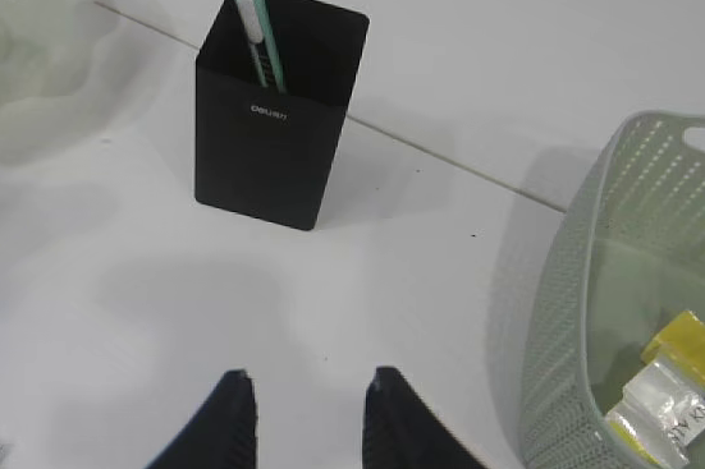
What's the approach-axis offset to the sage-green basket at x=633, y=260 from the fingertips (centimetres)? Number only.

25.2

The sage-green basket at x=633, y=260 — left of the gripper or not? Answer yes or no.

no

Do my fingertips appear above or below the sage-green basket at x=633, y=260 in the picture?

below

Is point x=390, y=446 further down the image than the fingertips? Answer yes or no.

yes

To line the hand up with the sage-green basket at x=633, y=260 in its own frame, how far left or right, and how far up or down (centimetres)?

right by 20.9, then down by 9.2

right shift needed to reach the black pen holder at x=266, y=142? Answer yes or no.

no

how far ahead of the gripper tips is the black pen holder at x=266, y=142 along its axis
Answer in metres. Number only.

0.215

